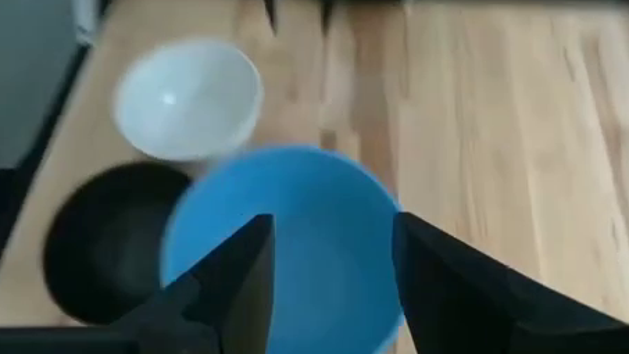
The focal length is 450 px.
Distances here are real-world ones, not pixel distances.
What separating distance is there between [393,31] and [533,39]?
0.586ft

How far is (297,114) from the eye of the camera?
53.2 centimetres

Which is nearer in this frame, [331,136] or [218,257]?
[218,257]

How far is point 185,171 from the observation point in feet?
1.385

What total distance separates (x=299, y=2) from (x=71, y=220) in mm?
408

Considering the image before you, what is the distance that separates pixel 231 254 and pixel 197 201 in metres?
0.214

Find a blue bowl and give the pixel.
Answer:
[288,268]

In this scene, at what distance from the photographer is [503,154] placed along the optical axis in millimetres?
503

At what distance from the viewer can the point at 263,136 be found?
0.519 m

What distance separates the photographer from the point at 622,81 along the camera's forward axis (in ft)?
1.793

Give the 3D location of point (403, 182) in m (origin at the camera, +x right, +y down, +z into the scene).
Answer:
(0.095, 0.006, 0.490)

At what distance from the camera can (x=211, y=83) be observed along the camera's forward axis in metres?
0.513

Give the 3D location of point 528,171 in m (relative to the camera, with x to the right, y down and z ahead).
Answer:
(0.230, -0.006, 0.493)

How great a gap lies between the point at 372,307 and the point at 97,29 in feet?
1.787

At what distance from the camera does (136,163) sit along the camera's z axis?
1.398 feet

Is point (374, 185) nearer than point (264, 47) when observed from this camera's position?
Yes

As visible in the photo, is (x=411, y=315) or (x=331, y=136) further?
(x=331, y=136)

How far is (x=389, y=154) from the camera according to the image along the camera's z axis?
506 millimetres
